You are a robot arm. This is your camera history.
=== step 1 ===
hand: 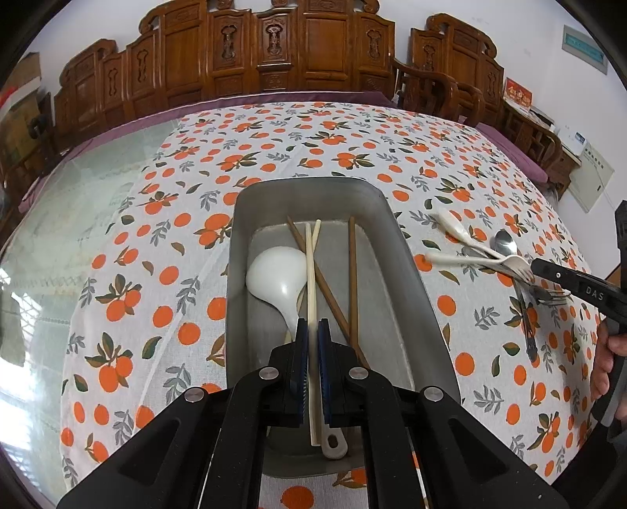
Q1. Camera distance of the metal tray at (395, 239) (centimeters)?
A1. 17.9

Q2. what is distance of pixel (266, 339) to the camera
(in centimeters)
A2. 17.0

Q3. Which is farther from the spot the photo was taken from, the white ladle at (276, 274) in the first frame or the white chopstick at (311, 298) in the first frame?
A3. white ladle

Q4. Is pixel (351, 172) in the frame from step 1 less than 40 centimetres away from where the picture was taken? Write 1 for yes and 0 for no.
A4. 1

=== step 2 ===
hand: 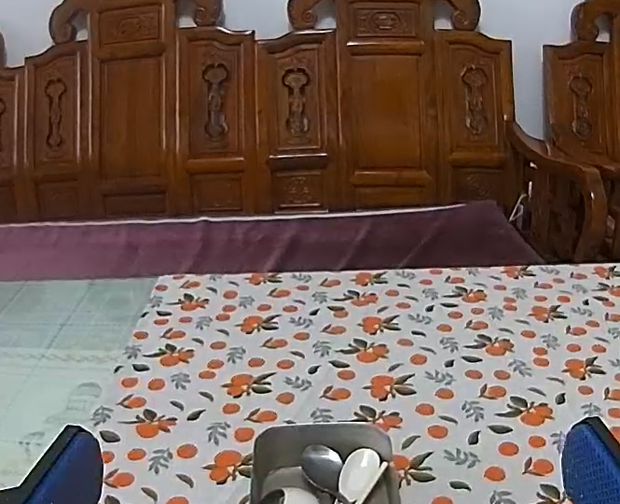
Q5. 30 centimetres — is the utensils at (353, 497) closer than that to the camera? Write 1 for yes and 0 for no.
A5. 0

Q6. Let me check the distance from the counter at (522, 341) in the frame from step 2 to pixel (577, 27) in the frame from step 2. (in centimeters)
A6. 115.6

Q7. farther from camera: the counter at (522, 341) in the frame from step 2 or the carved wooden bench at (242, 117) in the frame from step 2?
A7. carved wooden bench

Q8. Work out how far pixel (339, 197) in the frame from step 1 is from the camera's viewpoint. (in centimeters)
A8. 21.6

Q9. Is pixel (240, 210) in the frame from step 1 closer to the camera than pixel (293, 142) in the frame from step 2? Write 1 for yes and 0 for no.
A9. 1

